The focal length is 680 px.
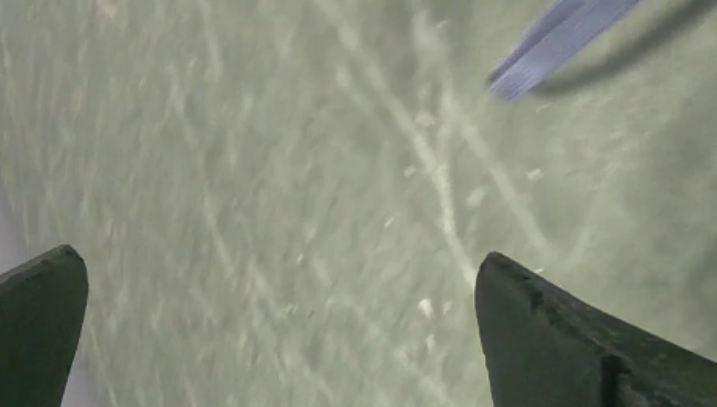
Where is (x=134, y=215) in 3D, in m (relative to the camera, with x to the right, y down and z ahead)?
(-0.141, 0.007, 0.419)

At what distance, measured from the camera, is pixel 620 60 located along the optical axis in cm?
18.3

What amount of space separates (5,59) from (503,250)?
1.698 ft

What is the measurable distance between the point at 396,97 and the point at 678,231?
103 mm

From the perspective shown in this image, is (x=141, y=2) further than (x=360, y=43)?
Yes

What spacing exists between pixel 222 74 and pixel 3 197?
1.485 ft

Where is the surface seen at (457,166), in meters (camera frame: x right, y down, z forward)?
(0.032, -0.012, 0.228)

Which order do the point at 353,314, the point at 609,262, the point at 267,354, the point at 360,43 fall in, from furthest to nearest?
1. the point at 267,354
2. the point at 353,314
3. the point at 360,43
4. the point at 609,262

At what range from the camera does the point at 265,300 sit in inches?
12.78

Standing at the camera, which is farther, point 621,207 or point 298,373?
point 298,373

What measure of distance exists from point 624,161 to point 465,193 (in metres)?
0.06

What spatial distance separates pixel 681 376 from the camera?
0.275 feet

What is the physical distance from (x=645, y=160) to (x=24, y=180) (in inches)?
21.21

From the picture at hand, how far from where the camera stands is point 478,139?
0.22 meters

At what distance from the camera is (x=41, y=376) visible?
0.12 meters

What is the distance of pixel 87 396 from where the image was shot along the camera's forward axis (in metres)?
0.53

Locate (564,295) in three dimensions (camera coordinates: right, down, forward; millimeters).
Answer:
(34, 15, 115)

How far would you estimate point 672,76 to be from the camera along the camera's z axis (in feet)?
0.57

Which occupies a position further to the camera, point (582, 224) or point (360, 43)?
point (360, 43)

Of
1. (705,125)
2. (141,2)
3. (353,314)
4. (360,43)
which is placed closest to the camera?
(705,125)

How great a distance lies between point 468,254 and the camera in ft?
0.76

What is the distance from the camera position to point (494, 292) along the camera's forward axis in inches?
5.38

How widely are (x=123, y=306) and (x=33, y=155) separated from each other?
0.606 ft
